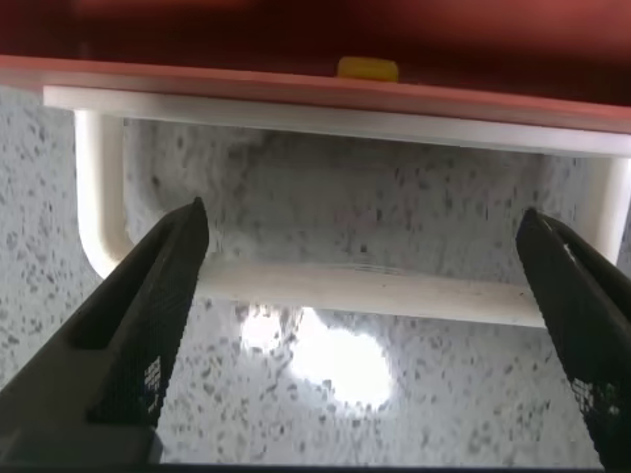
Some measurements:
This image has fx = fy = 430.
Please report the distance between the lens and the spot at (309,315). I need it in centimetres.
About 16.5 centimetres.
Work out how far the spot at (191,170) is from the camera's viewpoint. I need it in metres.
0.157 metres, roughly.
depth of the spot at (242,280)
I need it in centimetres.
It's about 12.9 centimetres away.
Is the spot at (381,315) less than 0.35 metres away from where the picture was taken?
Yes
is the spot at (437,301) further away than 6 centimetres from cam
Yes
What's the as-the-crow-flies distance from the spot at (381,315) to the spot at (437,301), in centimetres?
About 4.0 centimetres apart.
